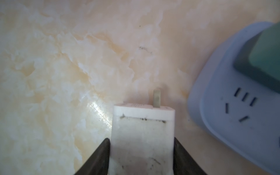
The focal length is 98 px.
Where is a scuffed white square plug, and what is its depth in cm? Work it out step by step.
Position in the image: (142, 136)
Edges: (111, 131), (174, 133)
Size in the image = √((174 - 111)² + (133 - 131)²) = 63 px
Real size ≈ 5.1 cm
Depth = focal length · real size / size in the image = 98 · 5.1 / 63 = 7.9 cm
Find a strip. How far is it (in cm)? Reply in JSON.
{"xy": [242, 106], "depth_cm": 7.6}
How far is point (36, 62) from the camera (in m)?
0.127
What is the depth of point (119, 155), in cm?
7.8
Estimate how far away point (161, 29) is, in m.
0.115
